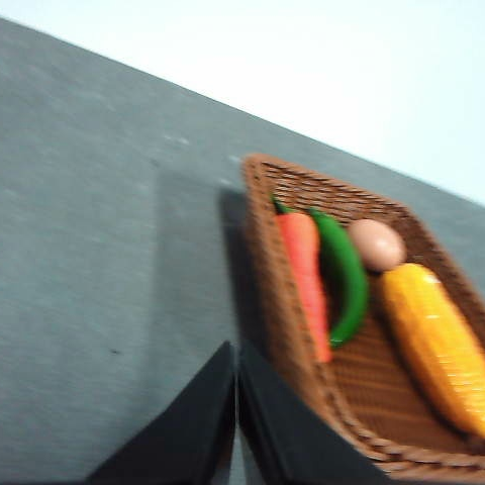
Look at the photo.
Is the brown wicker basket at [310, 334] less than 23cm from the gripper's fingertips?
yes
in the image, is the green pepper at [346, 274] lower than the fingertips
no
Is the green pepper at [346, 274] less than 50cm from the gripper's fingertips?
yes
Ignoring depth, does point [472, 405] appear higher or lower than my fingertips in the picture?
lower
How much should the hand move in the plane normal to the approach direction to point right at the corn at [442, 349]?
right by 13.9cm, then down by 10.8cm
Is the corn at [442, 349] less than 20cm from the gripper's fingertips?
no
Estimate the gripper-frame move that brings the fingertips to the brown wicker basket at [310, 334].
right by 3.7cm, then down by 5.8cm, then forward by 10.2cm
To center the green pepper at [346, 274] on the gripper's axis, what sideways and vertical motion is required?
right by 8.6cm, then down by 8.1cm
